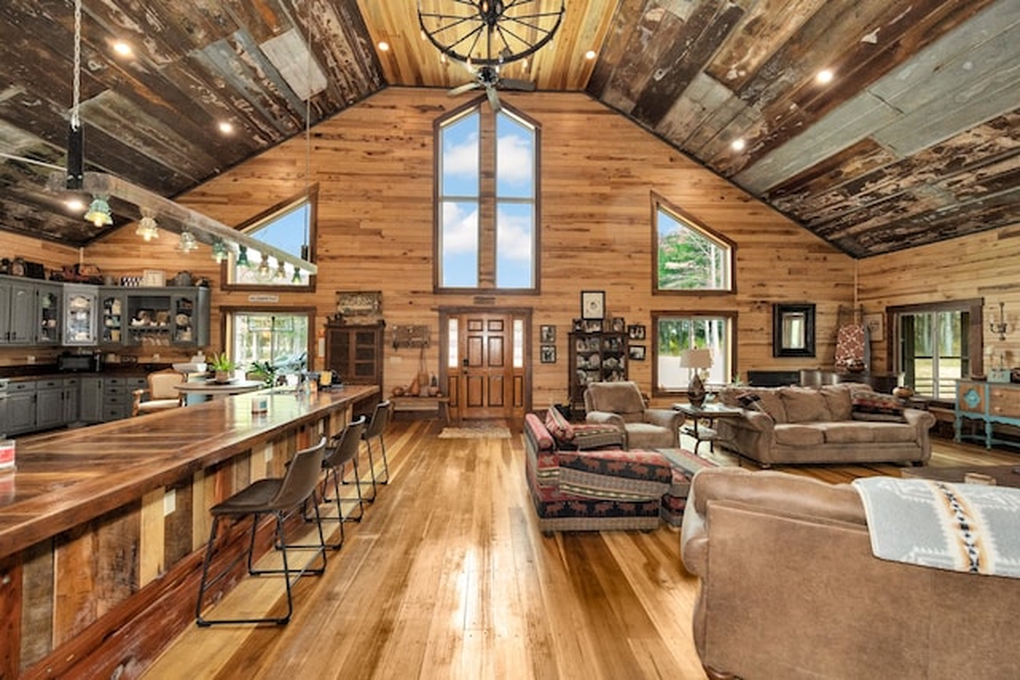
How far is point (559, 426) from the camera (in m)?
3.568
